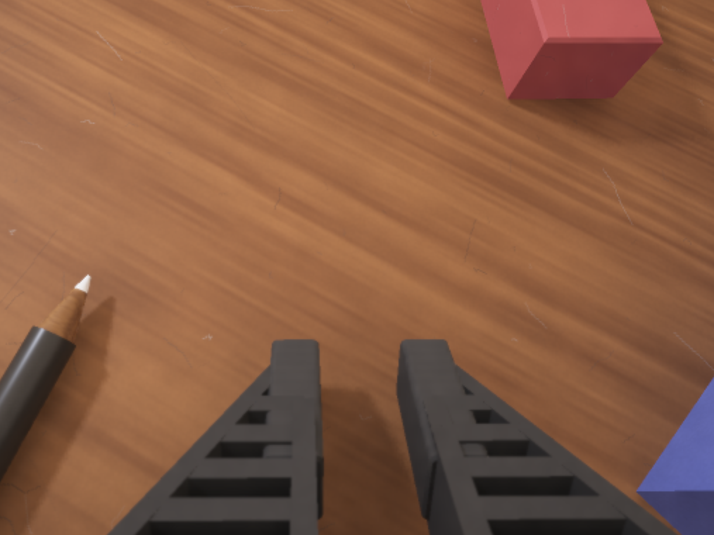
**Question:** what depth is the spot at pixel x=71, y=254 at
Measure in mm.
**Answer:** Estimated at 117 millimetres.

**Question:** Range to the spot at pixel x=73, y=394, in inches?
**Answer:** Its depth is about 4.2 inches.

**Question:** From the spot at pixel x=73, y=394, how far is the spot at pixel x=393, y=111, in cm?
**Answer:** About 9.5 centimetres.

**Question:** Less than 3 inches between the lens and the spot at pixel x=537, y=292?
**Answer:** No

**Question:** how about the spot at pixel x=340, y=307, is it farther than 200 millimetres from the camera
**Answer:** No

